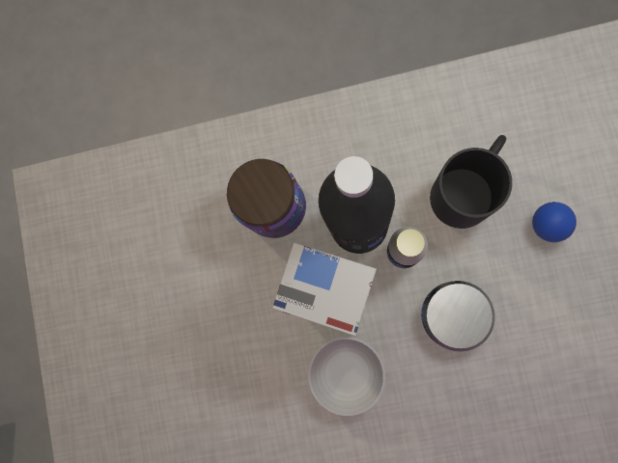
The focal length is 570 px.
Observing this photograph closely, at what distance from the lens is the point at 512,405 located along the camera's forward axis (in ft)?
2.30

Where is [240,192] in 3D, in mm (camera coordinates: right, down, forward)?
(-79, -45, 658)

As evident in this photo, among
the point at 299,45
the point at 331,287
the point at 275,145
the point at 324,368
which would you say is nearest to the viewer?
the point at 331,287

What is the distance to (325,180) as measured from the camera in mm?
562

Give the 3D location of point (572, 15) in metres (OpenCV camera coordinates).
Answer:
(0.786, -0.645, 1.704)

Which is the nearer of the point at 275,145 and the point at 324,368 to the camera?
the point at 324,368

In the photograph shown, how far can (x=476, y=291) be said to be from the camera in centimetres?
68.8

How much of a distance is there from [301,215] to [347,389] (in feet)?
0.75

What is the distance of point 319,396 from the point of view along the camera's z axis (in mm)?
701

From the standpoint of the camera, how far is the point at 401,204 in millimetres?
745

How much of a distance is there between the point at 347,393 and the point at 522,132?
15.93 inches

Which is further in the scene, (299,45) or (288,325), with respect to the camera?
(299,45)

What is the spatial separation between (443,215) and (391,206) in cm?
16.9

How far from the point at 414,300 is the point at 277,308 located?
0.23 m

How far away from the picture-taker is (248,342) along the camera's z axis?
2.438ft

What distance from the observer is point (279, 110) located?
777mm

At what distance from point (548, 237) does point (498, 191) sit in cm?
8.2

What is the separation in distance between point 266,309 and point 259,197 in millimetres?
168

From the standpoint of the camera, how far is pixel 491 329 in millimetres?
682

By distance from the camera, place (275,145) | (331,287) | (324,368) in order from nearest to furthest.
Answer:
(331,287)
(324,368)
(275,145)

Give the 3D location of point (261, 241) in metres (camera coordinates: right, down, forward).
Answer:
(-0.064, 0.013, 0.758)

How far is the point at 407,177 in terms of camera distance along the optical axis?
2.455ft

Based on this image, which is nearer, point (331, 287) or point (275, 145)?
point (331, 287)
